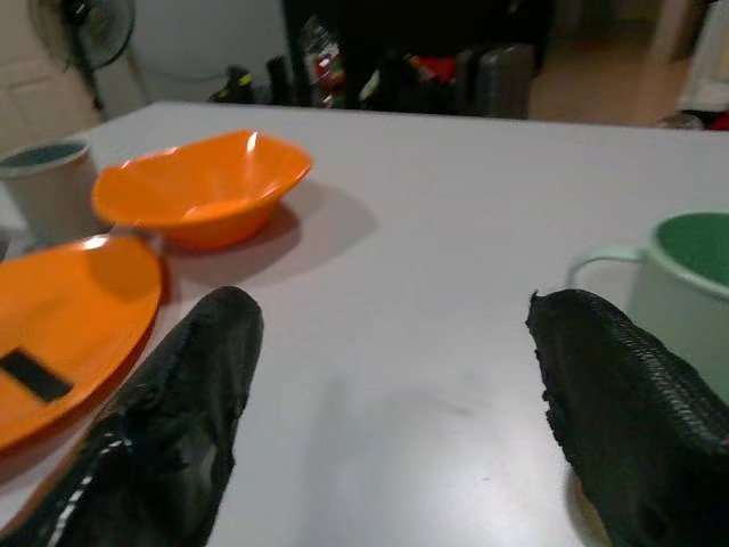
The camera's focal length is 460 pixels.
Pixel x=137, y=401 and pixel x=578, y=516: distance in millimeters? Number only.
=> 198
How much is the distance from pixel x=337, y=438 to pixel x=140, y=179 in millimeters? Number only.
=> 329
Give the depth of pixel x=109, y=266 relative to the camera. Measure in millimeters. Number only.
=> 377
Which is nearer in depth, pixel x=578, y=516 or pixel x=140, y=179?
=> pixel x=578, y=516
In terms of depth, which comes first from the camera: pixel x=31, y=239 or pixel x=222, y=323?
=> pixel x=222, y=323
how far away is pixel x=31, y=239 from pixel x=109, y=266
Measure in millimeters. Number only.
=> 126
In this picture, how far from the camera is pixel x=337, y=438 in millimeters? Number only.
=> 236
